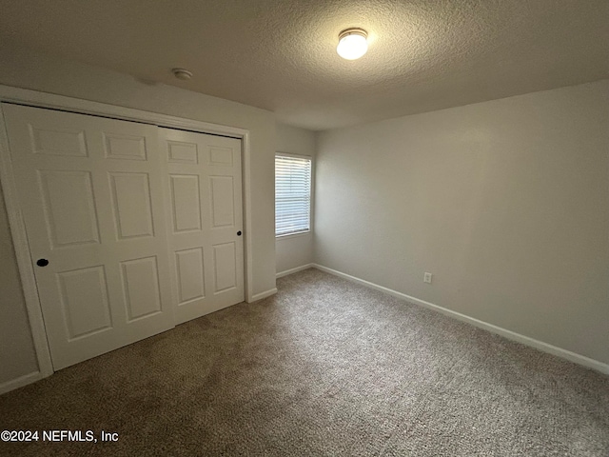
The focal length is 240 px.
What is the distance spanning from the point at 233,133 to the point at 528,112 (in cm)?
280

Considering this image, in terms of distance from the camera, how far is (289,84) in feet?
6.74

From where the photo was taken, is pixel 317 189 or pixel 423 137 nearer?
pixel 423 137

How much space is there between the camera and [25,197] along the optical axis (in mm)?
1644

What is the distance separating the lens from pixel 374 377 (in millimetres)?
1875

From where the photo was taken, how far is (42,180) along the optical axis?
169 centimetres

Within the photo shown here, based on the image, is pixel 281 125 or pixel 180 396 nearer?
pixel 180 396

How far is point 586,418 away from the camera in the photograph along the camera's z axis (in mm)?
1552

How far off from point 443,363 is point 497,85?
92.7 inches

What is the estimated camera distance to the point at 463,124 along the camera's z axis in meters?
2.49

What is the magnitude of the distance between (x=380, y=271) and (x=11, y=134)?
3.72 meters

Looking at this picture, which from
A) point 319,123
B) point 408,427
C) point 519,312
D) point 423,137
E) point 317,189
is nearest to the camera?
point 408,427

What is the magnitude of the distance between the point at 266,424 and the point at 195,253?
5.57ft

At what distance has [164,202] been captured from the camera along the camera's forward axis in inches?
88.5

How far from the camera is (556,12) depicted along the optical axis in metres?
1.15

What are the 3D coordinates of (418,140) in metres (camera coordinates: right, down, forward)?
(1.34, -1.04, 2.83)

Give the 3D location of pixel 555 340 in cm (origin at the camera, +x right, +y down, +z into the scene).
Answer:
(227, 101, 217)

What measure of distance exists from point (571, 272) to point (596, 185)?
0.73m

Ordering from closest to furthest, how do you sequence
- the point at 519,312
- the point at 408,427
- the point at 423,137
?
the point at 408,427 < the point at 519,312 < the point at 423,137

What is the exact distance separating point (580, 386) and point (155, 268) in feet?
11.9

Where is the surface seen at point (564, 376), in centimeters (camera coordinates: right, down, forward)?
(207, 118, 191)

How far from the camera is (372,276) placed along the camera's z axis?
3498mm

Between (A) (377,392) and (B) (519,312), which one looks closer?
(A) (377,392)
